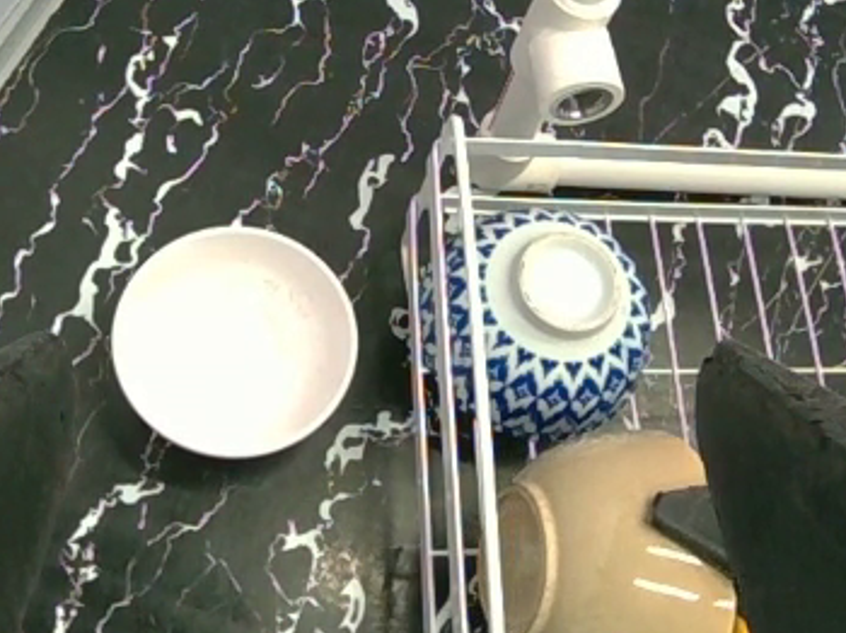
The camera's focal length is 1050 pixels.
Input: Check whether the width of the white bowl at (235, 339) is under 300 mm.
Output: Yes.
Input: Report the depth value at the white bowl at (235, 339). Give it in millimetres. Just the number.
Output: 518
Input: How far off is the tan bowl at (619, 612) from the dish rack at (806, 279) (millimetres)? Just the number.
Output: 307
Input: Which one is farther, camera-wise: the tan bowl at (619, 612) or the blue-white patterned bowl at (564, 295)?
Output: blue-white patterned bowl
